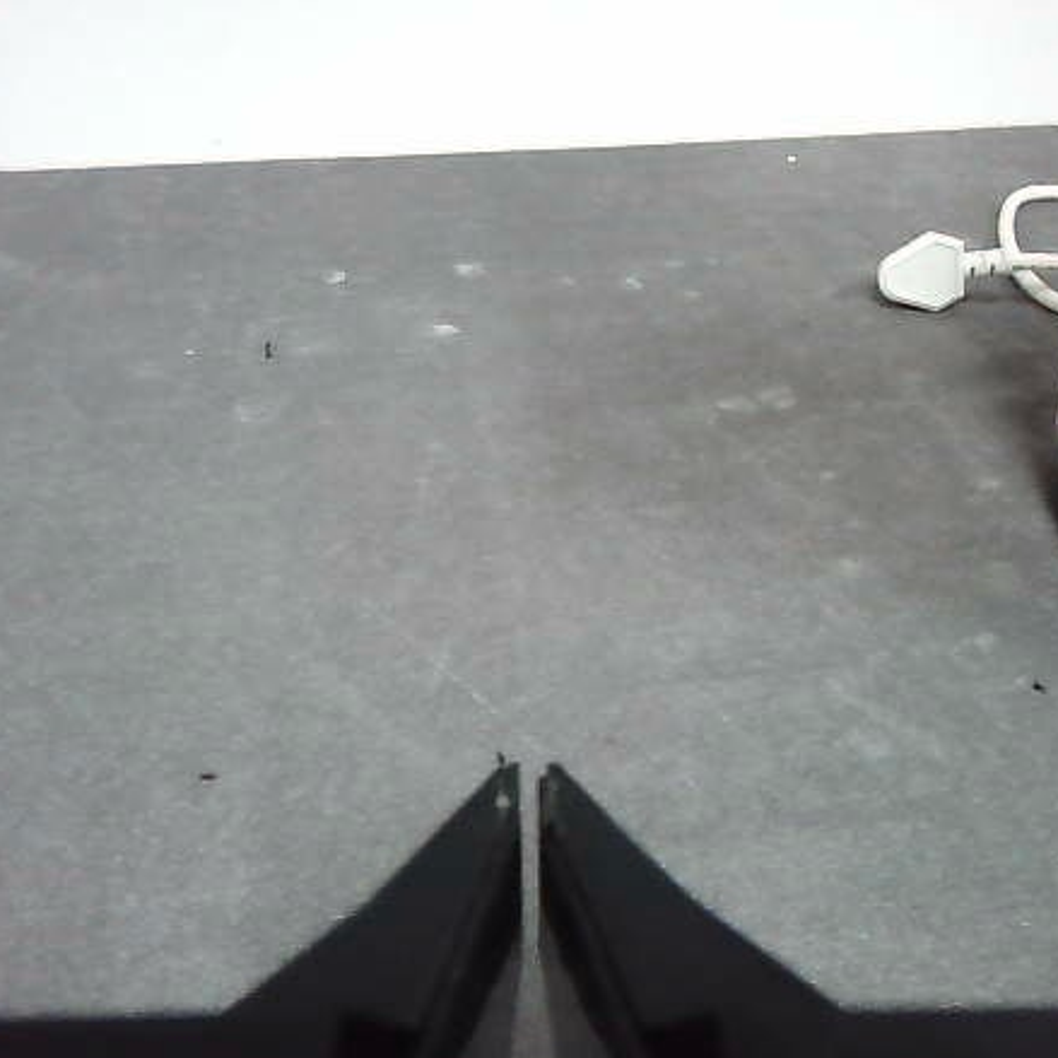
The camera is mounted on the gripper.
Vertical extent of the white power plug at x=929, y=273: 0.9 inches
